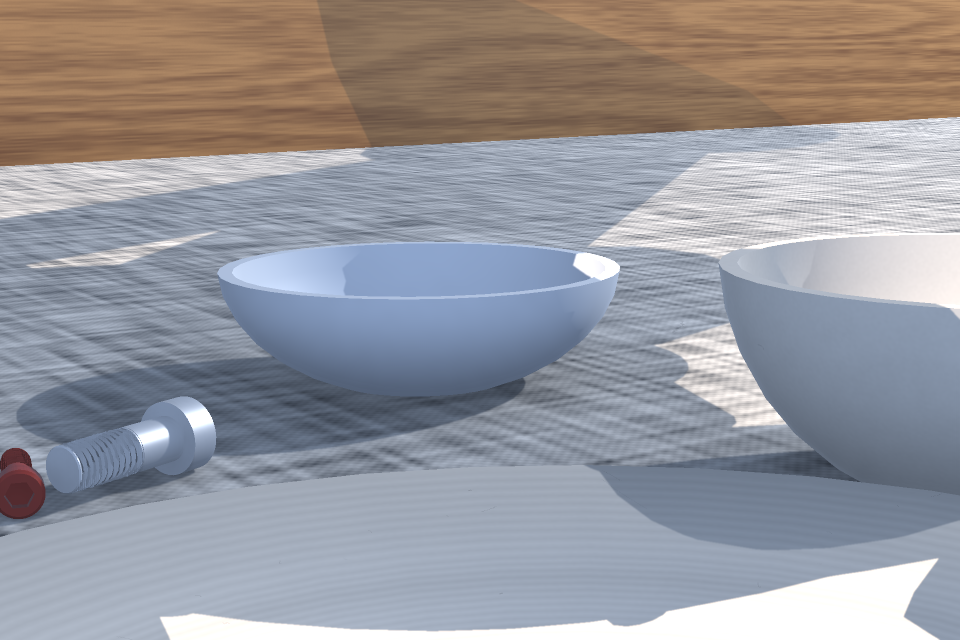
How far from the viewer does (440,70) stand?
3.450ft

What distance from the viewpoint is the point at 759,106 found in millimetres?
1202

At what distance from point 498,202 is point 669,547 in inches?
19.98

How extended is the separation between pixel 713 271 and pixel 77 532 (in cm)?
33.0

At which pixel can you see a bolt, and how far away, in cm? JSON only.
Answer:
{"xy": [19, 485], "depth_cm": 25.4}

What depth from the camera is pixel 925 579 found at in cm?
19.1

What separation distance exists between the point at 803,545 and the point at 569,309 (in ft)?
0.42

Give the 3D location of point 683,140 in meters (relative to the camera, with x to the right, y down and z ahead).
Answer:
(0.131, -0.115, 1.075)

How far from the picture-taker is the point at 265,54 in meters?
0.98

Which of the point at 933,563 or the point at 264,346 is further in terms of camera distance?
the point at 264,346

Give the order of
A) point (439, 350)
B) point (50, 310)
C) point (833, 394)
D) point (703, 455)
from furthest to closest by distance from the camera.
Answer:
point (50, 310)
point (439, 350)
point (703, 455)
point (833, 394)

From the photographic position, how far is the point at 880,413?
23.8 centimetres

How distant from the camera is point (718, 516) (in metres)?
0.21

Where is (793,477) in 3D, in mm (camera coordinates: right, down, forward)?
(41, 21, 219)

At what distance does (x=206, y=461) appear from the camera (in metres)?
0.28

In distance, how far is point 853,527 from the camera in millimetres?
204

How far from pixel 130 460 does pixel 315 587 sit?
81 millimetres

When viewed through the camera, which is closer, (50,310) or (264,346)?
(264,346)
